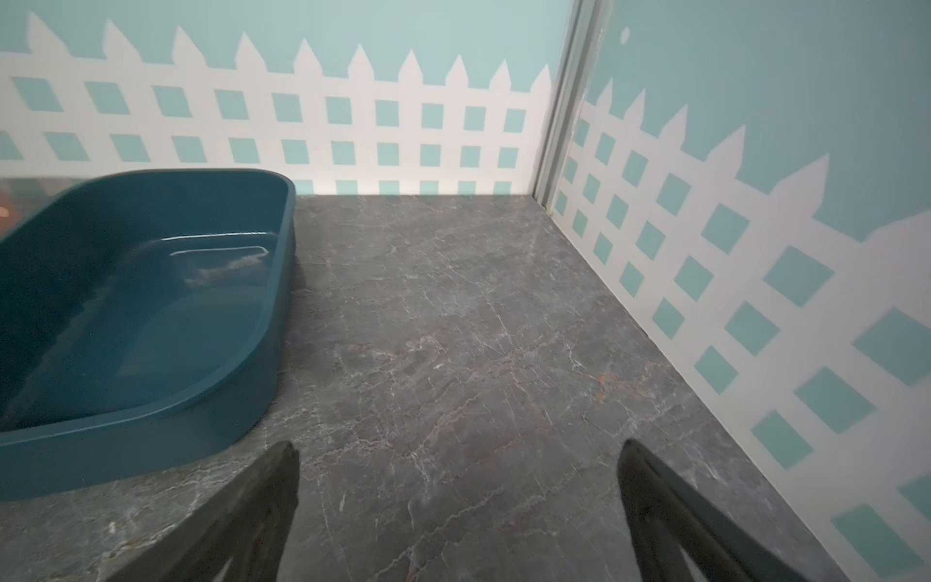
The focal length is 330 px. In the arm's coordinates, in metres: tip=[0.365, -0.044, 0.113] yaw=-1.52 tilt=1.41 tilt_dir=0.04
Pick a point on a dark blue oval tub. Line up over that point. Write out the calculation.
Dark blue oval tub: pixel (147, 271)
Going straight down, the gripper lands at: (434, 578)
Gap right in the picture ≈ -0.259 m
Gap up in the picture ≈ 0.187 m
Picture right, in the arm's axes = (cos(yaw), sin(yaw)) = (cos(-1.52), sin(-1.52)) = (0.051, -0.999)
Picture up, in the arm's axes = (-sin(yaw), cos(yaw)) = (0.999, 0.051)
Move = gap right × picture right + gap up × picture up = -0.259 × (0.051, -0.999) + 0.187 × (0.999, 0.051) = (0.174, 0.268) m
New position = tip + move = (0.365, -0.044) + (0.174, 0.268) = (0.539, 0.224) m
Distance to move = √(0.174² + 0.268²) = 0.320 m
Lined up before the move (within 0.02 m)? 0.320 ≥ 0.02, so no
